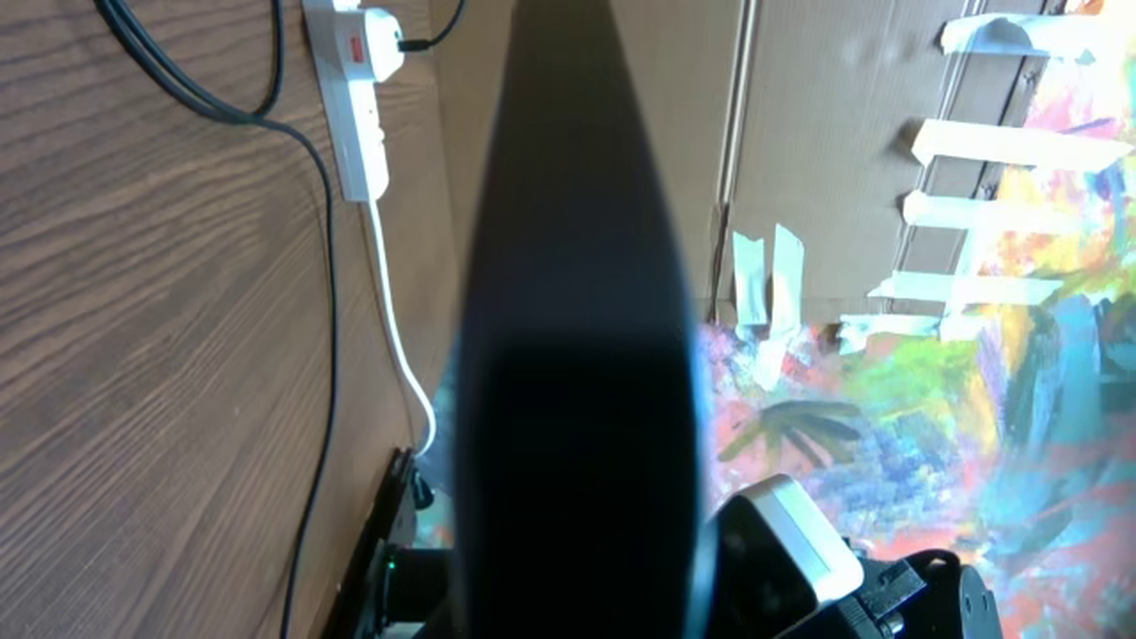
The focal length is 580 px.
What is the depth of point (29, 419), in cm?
21.3
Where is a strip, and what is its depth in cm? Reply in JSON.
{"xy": [961, 213], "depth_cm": 94.6}
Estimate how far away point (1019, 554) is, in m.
1.34
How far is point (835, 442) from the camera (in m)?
1.19
